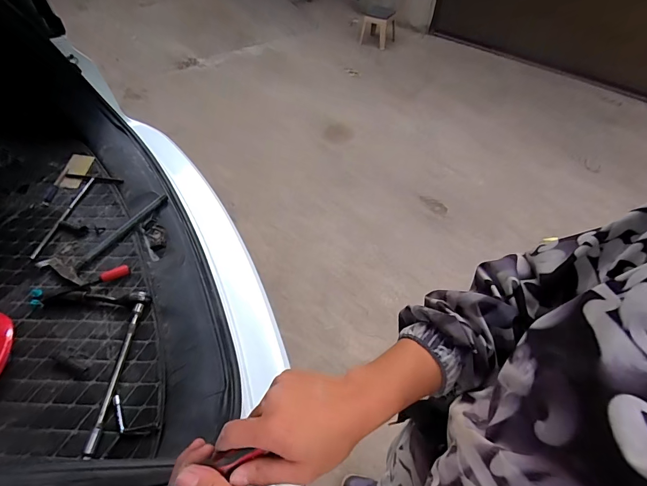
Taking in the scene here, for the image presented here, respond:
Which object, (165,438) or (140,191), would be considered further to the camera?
(140,191)

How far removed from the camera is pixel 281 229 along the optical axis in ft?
6.263

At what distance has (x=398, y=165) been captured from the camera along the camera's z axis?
2320mm

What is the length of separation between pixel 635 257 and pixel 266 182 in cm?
200.7

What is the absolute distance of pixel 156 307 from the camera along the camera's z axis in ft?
2.473

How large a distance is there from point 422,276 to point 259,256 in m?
0.807

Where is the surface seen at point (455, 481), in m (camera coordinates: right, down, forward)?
(0.106, 0.192, 0.280)

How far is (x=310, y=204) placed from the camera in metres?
2.056

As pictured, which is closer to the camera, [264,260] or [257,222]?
[264,260]

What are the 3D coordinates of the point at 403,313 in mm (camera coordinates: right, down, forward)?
(94, 82, 405)

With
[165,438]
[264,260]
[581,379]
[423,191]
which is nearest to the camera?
[581,379]

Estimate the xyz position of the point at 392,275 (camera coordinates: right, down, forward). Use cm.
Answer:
(33.3, 15.6, 167.4)

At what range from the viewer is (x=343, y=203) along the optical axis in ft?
6.771

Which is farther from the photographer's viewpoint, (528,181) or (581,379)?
(528,181)

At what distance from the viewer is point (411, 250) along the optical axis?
189.8 cm

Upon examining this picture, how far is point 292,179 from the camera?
7.256ft

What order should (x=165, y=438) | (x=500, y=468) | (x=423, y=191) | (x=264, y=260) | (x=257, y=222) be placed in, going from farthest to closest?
1. (x=423, y=191)
2. (x=257, y=222)
3. (x=264, y=260)
4. (x=165, y=438)
5. (x=500, y=468)

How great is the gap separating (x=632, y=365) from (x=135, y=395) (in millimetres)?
725

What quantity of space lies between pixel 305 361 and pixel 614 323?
1.375m

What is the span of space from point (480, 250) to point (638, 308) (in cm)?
178.6

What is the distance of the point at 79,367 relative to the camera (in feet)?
2.239

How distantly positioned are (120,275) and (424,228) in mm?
1547

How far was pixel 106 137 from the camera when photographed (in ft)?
3.746
